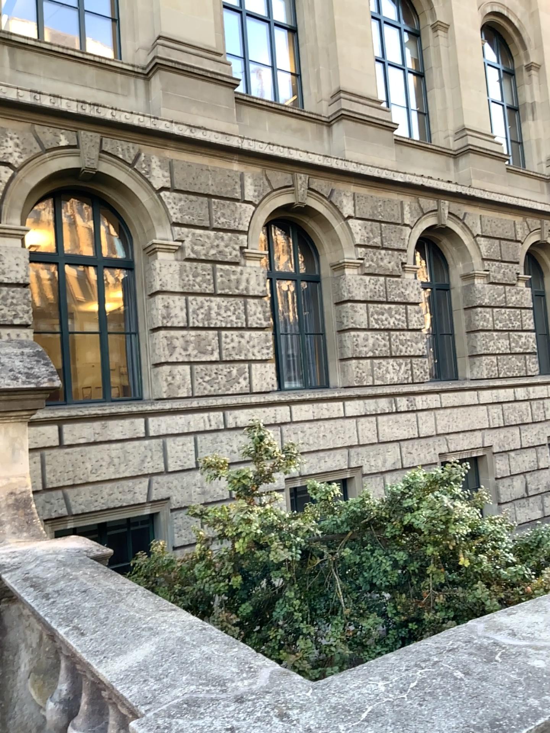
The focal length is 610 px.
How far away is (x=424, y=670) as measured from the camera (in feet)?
4.40

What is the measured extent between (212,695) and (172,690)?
0.11 metres

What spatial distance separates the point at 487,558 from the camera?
2.87 metres

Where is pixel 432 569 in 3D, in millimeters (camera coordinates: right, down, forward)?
(729, 970, 2803)

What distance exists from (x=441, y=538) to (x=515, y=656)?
1.35 meters

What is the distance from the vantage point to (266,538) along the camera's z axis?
2.80m

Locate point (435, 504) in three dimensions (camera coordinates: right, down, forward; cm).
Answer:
(73, 65, 274)

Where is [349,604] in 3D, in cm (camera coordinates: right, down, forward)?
(37, 118, 294)

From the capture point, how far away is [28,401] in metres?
3.44

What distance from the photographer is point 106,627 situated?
1.72 m

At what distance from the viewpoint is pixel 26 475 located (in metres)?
3.45

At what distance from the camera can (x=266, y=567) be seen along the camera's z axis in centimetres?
298

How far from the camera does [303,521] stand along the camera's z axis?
9.68 ft

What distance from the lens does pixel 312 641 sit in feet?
8.81

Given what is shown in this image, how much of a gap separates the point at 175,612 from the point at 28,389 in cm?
208
